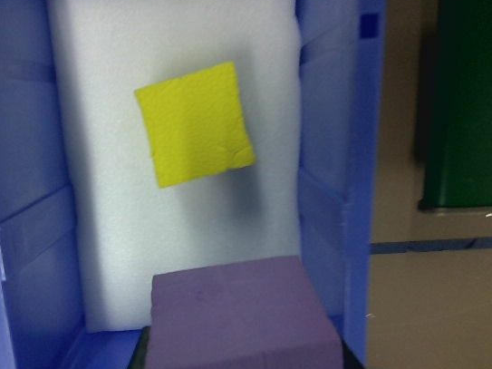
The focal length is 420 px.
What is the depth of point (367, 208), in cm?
20.6
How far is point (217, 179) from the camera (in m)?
0.307
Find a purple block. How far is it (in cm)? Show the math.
Location: (245, 342)
Edges: (150, 335), (336, 335)
Size in pixels = 336 - 150 = 186 px
True size ≈ 5.3 cm
Depth = focal length · true size / size in pixels = 420 · 5.3 / 186 = 12.0 cm
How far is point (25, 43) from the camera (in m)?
0.253
